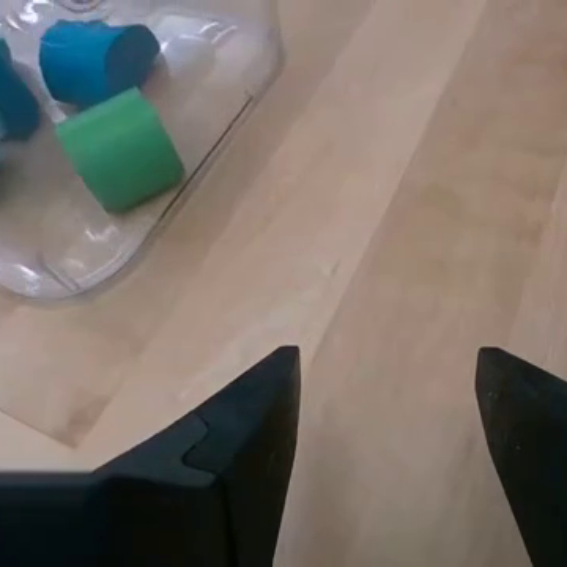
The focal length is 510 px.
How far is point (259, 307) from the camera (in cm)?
14.8
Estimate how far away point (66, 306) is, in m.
0.155
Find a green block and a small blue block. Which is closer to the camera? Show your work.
Green block: at (117, 140), depth ≈ 16.0 cm
Small blue block: at (95, 55), depth ≈ 18.5 cm
Comparison: 16.0 < 18.5
Closer to the camera: green block
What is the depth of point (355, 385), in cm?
13.3
